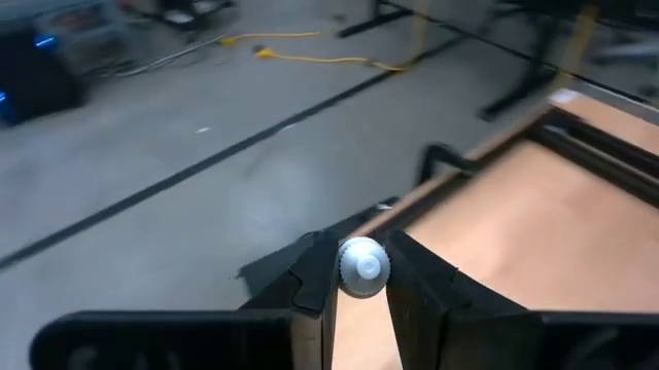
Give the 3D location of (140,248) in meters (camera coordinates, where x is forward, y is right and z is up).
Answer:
(1.326, -0.769, -0.239)

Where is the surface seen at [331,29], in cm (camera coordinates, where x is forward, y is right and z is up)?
(264.8, -1.1, 127.3)

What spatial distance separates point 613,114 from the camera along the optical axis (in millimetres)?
544

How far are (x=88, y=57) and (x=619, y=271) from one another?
10.391 feet

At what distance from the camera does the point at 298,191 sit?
1494 millimetres

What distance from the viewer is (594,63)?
1.944 m

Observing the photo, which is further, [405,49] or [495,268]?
[405,49]

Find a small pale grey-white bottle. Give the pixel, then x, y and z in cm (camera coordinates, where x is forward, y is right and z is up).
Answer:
(363,265), at (9.5, 0.9, -2.2)

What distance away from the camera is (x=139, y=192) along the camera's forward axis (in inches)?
60.60

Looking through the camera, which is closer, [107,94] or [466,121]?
[466,121]

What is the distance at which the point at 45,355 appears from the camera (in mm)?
36

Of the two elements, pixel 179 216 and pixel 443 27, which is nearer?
pixel 179 216

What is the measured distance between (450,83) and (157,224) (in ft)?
5.844

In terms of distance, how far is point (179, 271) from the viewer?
1248 millimetres

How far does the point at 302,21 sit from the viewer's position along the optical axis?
2.773 metres

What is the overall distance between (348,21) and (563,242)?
2.755 metres

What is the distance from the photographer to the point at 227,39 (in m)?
2.591

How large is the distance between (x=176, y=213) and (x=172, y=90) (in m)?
1.056
